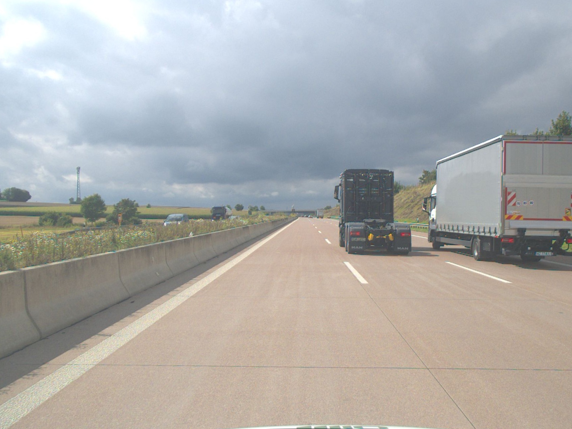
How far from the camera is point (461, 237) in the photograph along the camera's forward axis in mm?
24555

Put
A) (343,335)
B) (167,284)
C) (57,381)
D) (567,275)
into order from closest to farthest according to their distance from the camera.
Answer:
(57,381), (343,335), (167,284), (567,275)

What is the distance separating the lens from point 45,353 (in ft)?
21.2

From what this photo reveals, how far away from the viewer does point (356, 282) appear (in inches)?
520

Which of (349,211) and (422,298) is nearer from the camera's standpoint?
(422,298)

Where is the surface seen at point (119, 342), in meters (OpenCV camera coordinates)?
(-1.98, 1.45, 6.97)

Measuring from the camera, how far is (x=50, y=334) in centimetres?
719

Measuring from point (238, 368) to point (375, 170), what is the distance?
2066cm

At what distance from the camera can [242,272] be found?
15431 millimetres

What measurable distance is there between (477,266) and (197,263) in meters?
8.53

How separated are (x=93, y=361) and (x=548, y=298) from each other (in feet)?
27.7

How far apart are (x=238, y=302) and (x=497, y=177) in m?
11.3

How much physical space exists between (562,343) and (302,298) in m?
4.76

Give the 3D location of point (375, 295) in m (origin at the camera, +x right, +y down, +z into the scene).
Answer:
(1.74, 1.49, 11.11)

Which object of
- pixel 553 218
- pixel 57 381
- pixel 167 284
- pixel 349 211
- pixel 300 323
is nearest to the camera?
pixel 57 381

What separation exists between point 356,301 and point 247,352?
13.7 ft

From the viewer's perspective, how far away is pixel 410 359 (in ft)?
20.1

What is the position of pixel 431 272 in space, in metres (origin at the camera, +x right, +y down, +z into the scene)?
(4.00, 1.51, 15.76)

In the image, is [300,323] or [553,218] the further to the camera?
[553,218]

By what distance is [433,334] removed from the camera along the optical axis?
7547 millimetres

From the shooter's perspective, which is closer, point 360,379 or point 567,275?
point 360,379

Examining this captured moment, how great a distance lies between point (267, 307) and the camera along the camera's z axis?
9593mm

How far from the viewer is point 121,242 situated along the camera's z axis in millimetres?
11358
